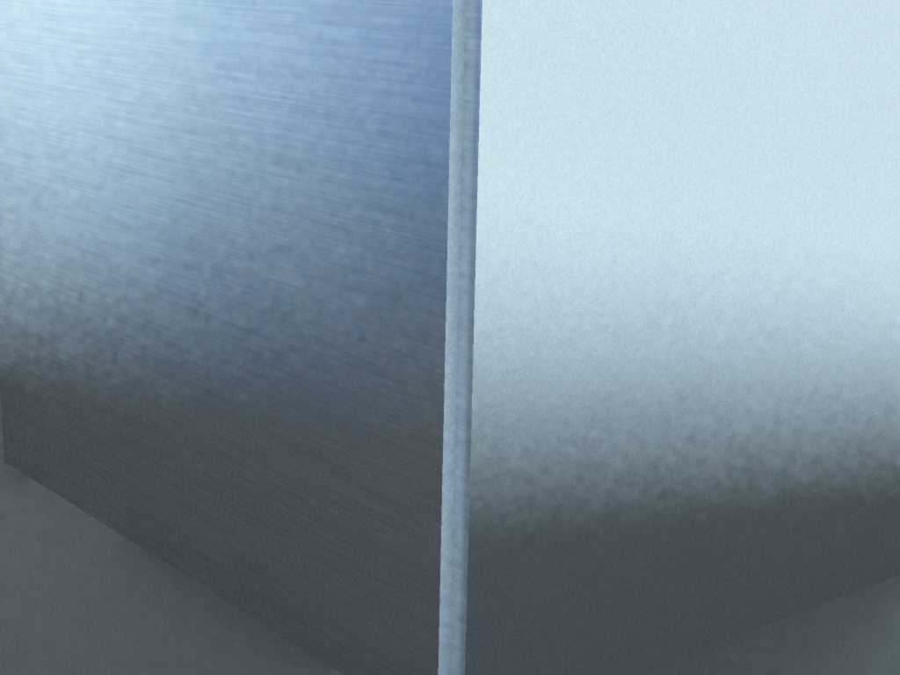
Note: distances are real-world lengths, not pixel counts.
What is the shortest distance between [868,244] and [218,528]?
7.93 inches

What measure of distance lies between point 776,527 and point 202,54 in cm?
20.5

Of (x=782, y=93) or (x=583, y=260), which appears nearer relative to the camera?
(x=583, y=260)

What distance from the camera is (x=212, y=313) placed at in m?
0.443

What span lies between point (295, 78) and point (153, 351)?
0.116 m

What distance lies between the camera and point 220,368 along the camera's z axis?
0.444 m

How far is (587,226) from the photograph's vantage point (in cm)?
37.5

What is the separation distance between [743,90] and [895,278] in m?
0.091

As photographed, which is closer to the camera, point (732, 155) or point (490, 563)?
point (490, 563)

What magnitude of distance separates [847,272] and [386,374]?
142 mm

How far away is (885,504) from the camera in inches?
18.77

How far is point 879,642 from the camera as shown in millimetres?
441

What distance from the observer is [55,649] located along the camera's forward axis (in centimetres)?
42.6

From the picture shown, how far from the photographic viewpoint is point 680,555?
42.1 centimetres

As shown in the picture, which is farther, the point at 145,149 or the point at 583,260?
the point at 145,149

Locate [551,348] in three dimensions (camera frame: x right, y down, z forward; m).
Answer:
(0.024, 0.003, 0.375)

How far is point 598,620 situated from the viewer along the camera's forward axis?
0.406 metres

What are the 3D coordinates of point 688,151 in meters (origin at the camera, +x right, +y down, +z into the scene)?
(0.059, -0.046, 0.391)

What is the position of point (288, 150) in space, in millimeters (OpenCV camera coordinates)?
(-41, -47, 402)

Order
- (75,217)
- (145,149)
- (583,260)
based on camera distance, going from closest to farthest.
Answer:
(583,260) < (145,149) < (75,217)

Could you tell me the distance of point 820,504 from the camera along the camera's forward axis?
456 millimetres

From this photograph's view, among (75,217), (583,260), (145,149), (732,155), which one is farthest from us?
(75,217)

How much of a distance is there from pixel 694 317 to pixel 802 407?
5.6 centimetres
